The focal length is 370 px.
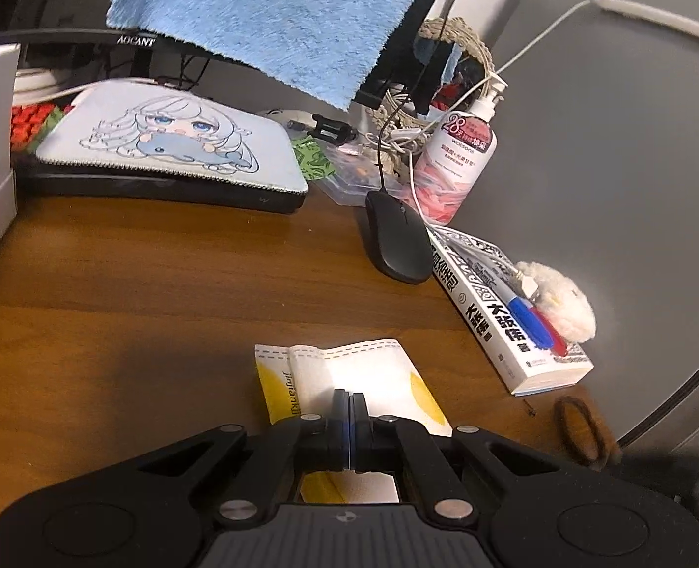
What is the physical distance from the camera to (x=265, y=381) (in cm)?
14.6

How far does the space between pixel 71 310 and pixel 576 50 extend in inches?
21.25

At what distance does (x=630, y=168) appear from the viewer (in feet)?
0.901

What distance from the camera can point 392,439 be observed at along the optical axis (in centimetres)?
9.9

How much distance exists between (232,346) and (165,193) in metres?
0.134

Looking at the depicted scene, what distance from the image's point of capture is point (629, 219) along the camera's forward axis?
0.278 metres

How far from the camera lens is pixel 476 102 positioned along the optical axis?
0.358 meters

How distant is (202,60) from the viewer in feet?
1.300

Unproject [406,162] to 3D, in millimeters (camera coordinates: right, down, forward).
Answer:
(71, -151, 434)

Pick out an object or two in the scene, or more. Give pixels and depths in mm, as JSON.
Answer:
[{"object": "bag", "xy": [372, 368], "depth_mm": 170}]

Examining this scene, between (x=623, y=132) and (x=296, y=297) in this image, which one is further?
(x=623, y=132)

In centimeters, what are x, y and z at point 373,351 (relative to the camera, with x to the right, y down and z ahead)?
(1.2, 3.3, 17.8)

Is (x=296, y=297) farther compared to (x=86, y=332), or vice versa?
(x=296, y=297)

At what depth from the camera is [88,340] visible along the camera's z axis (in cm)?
13.3

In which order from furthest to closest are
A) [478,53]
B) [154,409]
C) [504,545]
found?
[478,53], [154,409], [504,545]

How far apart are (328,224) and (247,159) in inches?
3.51

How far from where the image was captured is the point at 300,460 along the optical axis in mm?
91

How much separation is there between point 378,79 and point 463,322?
1.013 feet
